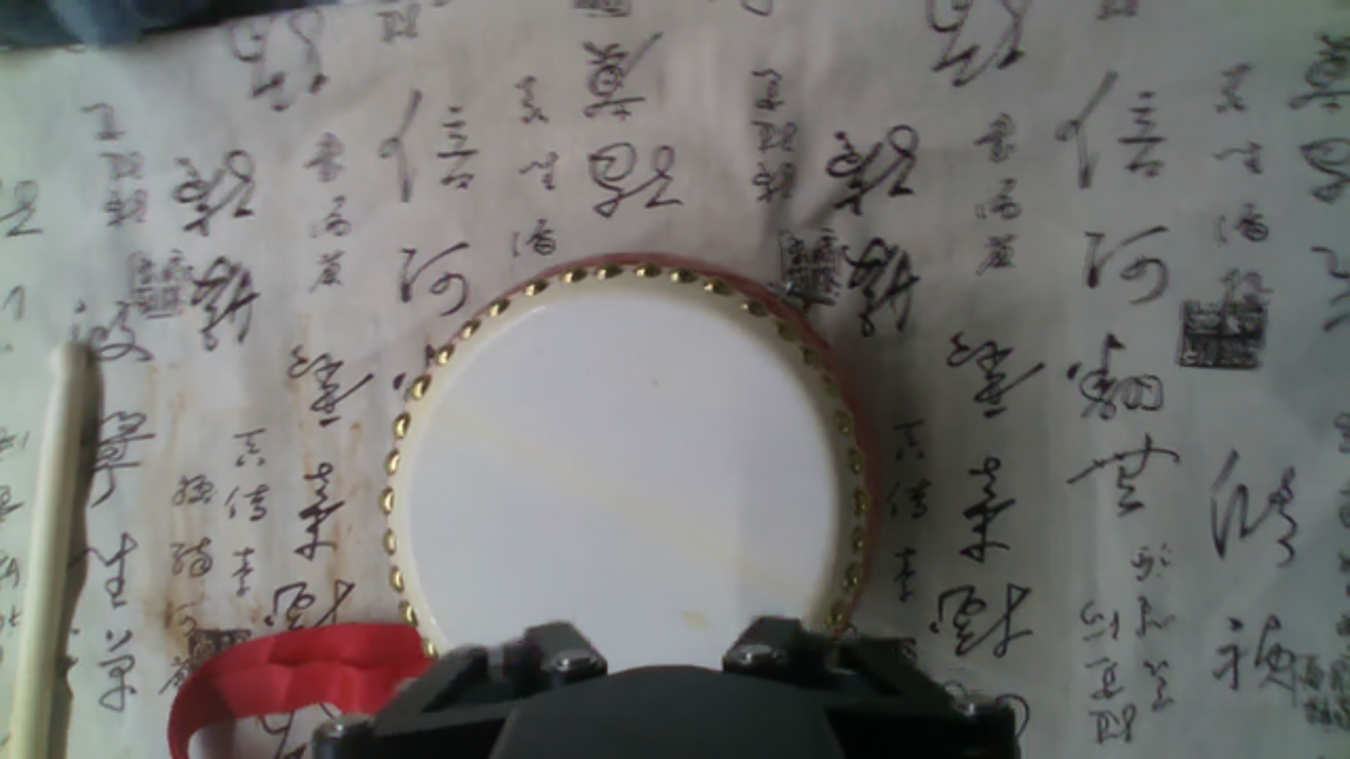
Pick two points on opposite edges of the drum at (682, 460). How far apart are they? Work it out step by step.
Physical span ≈ 16.1 cm
Edge pixels: (386, 467), (864, 457)
Span in pixels = √((864 − 386)² + (467 − 457)²) = 478 px
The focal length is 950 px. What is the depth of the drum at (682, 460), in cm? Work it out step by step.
Distance = focal length × physical span ÷ span in pixels = 950 × 16.1 ÷ 478 = 32.0 cm
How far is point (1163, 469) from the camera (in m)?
0.41
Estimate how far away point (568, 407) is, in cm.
31.3
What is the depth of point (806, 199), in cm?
41.8
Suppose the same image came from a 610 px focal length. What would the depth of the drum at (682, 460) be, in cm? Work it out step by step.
Distance = focal length × physical span ÷ span in pixels = 610 × 16.1 ÷ 478 = 20.5 cm
